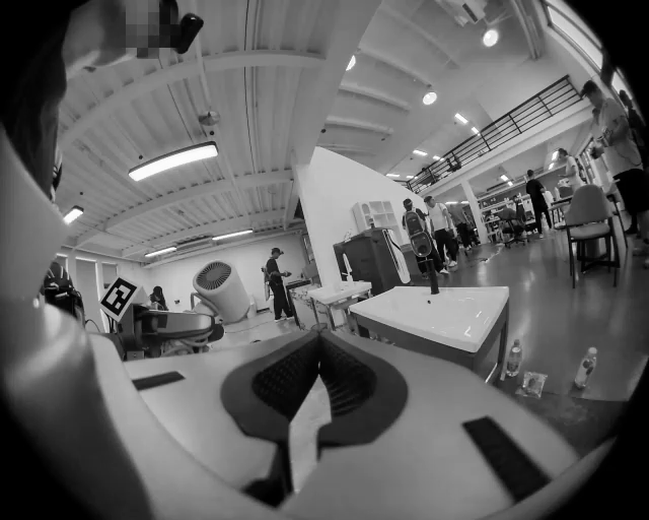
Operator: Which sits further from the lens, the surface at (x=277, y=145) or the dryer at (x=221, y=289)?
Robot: the surface at (x=277, y=145)
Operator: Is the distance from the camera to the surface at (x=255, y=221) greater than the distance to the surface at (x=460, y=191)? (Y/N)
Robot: N
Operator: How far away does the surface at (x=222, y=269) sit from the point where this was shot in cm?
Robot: ~23 cm
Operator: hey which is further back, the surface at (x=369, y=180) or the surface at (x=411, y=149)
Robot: the surface at (x=411, y=149)
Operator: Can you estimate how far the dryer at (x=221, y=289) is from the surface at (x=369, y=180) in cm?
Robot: ~418 cm
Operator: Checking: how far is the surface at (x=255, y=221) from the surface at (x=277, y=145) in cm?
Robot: ~245 cm
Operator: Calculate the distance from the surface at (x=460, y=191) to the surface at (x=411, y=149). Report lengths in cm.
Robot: ~276 cm
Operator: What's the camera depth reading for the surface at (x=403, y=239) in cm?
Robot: ~340 cm
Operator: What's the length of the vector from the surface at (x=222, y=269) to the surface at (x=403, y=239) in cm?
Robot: ~381 cm
